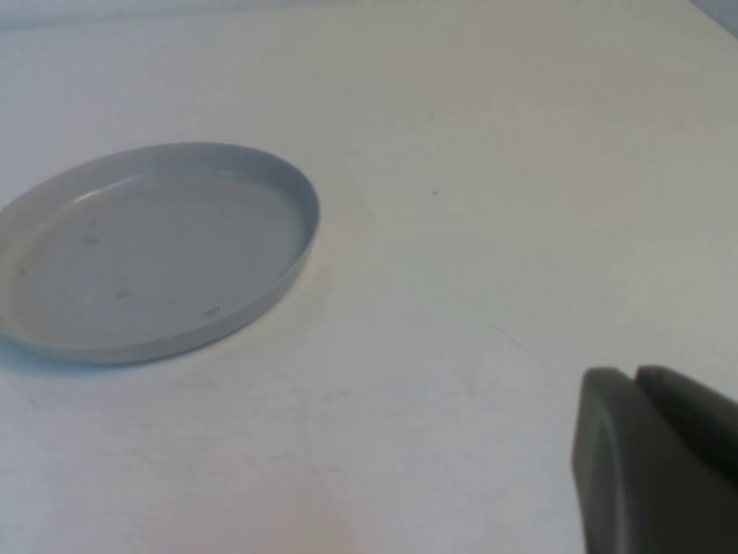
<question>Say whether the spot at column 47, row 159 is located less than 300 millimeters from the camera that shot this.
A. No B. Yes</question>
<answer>A. No</answer>
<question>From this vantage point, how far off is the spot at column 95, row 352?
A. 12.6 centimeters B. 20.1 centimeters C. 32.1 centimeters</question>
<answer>C. 32.1 centimeters</answer>
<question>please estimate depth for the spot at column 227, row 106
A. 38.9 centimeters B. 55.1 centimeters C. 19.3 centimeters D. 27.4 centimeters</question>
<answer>B. 55.1 centimeters</answer>
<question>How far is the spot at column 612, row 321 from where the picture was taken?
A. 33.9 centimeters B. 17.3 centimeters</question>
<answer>A. 33.9 centimeters</answer>
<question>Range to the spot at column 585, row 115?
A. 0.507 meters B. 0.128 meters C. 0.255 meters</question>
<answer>A. 0.507 meters</answer>
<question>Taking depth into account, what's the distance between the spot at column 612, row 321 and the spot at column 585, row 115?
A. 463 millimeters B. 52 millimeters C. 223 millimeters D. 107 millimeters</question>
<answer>C. 223 millimeters</answer>
